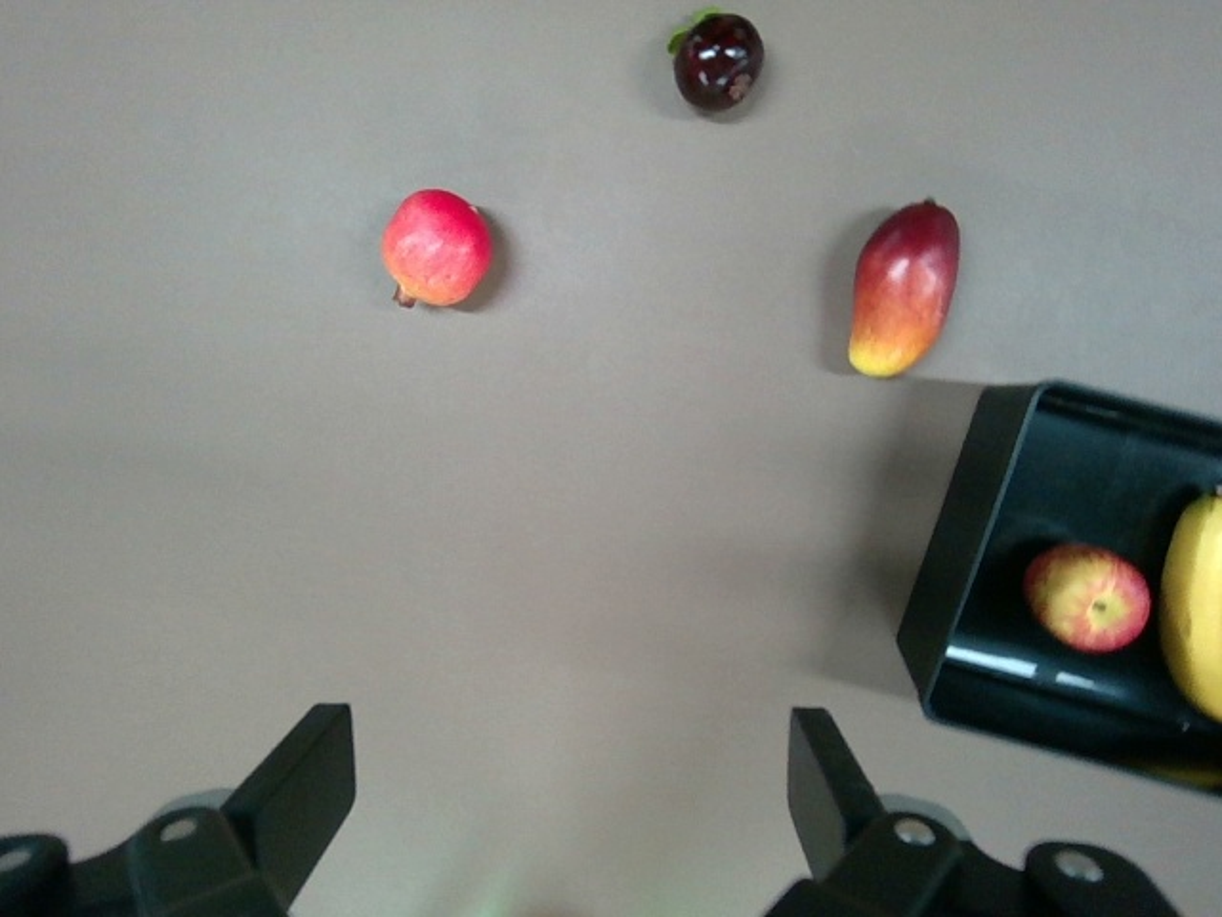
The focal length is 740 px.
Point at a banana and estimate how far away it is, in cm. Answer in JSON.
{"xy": [1190, 597], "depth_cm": 53.3}
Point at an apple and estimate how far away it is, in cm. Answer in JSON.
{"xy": [1089, 597], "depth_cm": 51.5}
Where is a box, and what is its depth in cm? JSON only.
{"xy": [1062, 459], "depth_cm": 56.3}
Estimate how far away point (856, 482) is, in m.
0.58
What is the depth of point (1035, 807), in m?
0.62
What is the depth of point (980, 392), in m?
0.56
